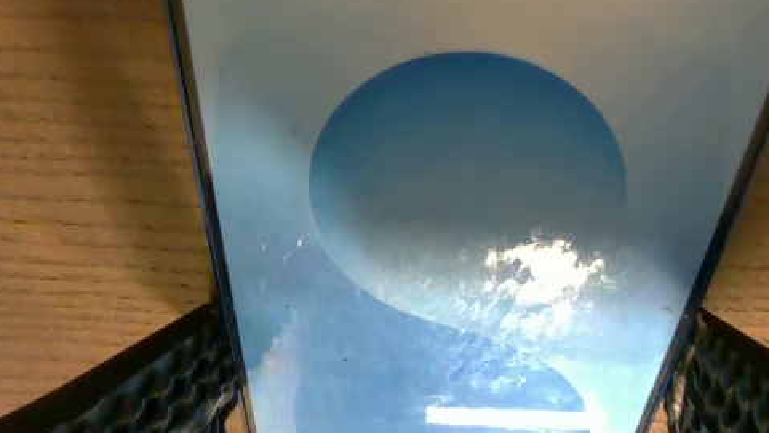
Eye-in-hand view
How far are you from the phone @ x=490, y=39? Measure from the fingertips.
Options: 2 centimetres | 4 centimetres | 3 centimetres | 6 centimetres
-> 6 centimetres
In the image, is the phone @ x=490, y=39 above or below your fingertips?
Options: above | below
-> above
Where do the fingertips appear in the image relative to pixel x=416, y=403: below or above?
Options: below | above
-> above
